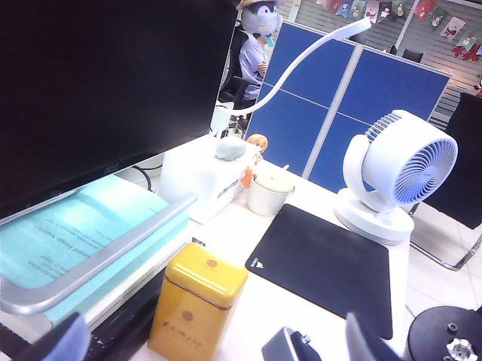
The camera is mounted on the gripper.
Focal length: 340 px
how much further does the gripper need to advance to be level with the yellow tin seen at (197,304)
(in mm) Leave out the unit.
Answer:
197
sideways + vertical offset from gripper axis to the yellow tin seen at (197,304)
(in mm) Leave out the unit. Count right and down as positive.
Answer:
[-47, 220]
